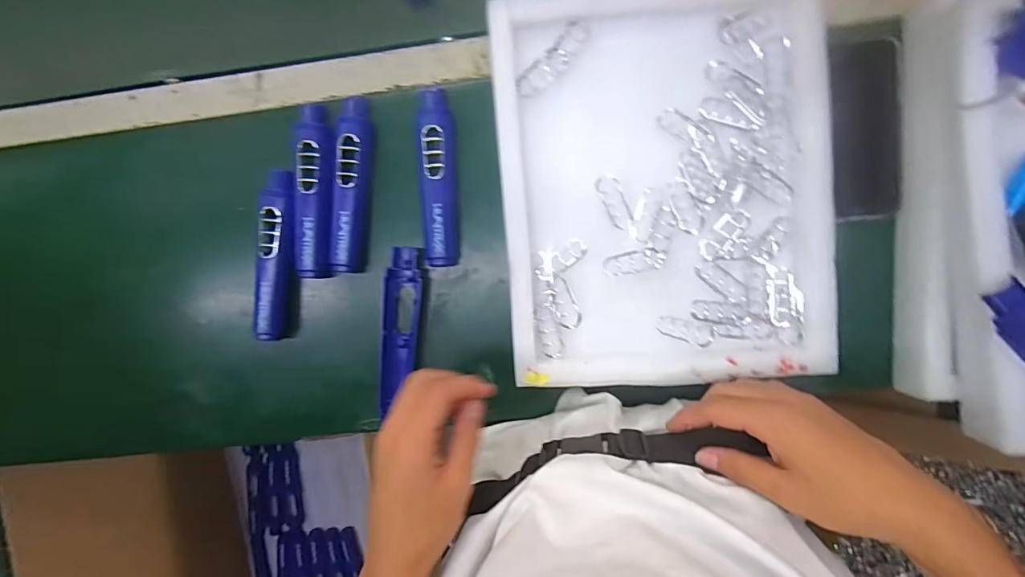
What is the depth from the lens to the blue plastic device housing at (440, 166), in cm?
44.7
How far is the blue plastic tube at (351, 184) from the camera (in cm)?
45.8
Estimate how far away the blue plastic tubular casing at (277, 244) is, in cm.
46.8
